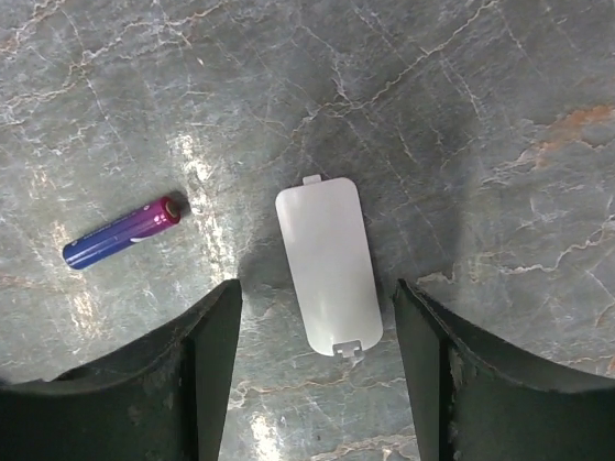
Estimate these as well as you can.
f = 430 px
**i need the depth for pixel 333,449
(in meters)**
Roughly 0.176 meters.

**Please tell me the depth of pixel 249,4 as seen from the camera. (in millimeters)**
Roughly 129 millimeters.

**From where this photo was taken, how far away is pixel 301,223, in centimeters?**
Roughly 14.5 centimeters.

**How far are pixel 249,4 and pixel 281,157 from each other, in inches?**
Roughly 1.8 inches.

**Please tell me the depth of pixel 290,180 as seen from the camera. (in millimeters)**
Roughly 144 millimeters.

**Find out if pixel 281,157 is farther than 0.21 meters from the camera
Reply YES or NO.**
NO.

